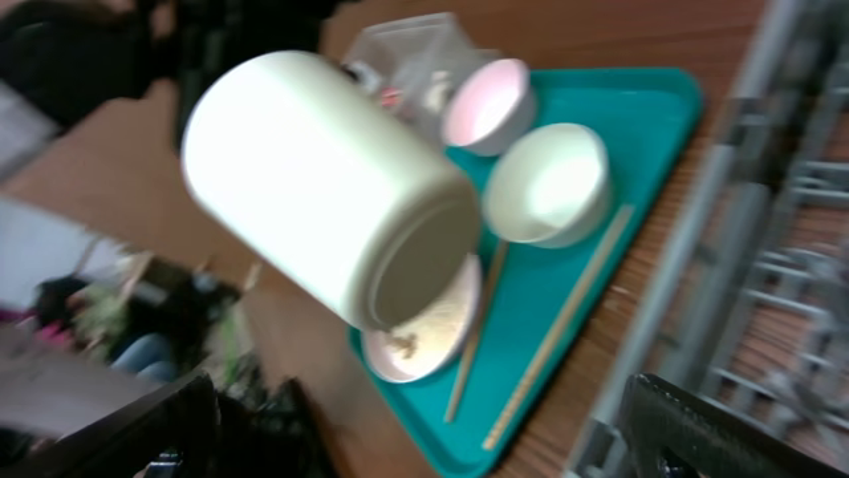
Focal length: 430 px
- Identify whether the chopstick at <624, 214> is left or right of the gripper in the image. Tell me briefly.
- Right, no doubt.
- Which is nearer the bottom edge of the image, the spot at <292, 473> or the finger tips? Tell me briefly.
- The spot at <292, 473> is nearer the bottom of the image than the finger tips.
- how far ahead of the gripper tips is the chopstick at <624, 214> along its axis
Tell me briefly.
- Estimated 11 in.
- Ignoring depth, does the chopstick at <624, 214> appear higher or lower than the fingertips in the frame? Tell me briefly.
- In the frame, the chopstick at <624, 214> appears higher than the fingertips.
